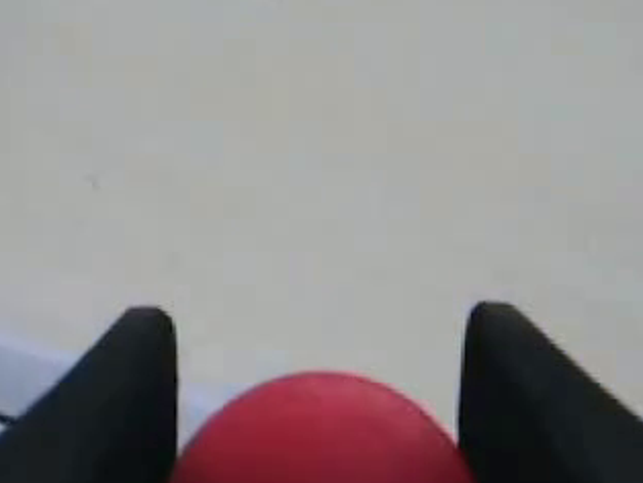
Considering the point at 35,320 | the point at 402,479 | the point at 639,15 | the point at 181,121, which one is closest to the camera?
the point at 402,479

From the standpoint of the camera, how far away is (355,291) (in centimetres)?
28.2

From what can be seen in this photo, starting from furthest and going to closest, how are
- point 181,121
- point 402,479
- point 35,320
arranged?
1. point 181,121
2. point 35,320
3. point 402,479

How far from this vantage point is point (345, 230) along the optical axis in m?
0.29

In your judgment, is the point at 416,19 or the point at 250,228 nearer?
the point at 250,228

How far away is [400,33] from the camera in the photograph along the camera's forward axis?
0.31 m

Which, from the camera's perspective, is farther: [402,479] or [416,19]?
[416,19]

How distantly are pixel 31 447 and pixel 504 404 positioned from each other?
45 millimetres

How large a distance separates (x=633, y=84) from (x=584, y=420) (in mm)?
244

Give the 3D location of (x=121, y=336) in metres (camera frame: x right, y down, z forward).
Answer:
(-0.021, 0.010, 0.108)

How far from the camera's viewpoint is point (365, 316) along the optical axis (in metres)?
0.28

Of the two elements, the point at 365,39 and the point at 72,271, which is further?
the point at 365,39

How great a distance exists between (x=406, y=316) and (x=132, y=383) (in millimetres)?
189

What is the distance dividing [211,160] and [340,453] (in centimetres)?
19.4

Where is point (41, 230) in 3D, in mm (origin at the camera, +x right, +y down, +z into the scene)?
(-78, -3, 279)

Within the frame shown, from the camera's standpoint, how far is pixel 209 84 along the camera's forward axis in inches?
11.79

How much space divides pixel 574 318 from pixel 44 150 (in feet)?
0.51

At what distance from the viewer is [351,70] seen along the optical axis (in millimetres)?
306

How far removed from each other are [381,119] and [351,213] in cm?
3.2

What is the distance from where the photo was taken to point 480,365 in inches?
4.31

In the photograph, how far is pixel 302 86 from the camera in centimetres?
30.2

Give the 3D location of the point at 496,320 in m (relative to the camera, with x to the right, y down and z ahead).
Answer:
(0.019, 0.009, 0.114)

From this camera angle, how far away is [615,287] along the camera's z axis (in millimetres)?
290
